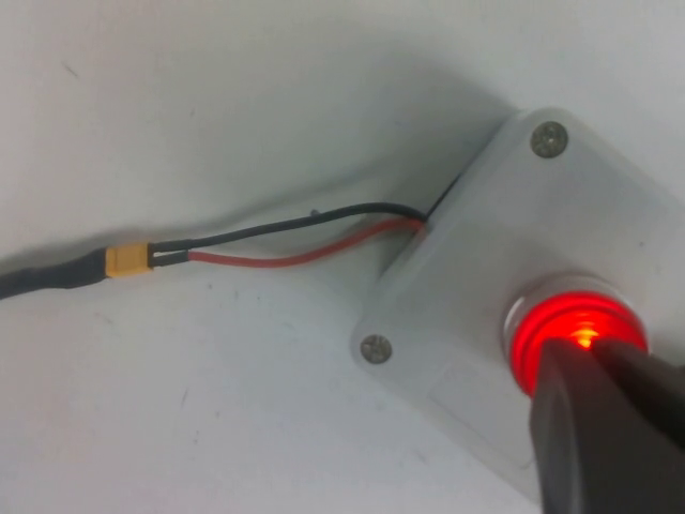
**I'd like the distance from the camera to the glowing cap located at <573, 328>. (in cm) No need to be exact. Tell me briefly.**
13 centimetres or so.

**Distance from camera to point <94, 186> minus distance to point <596, 359>: what is it? (in cm) No need to be exact. Tell me briefly.**
Estimated 13 centimetres.

**I'd like the distance from the camera to point <550, 240>. (in cm) No need to be exact. Tell me briefly.**
14 centimetres, roughly.

**Estimate the distance from the camera to point <130, 198>. (in cm) No need to be exact. Tell me briefly.**
The camera is 23 centimetres from point <130, 198>.

**Give me the range from the camera to point <229, 489>. (in cm) No need to be exact. Tell me briefly.**
Around 25 centimetres.

**Along the viewing direction, how far away is point <360, 384>? (in cm) No need to be exact. Tell me briefly.**
It's 23 centimetres away.

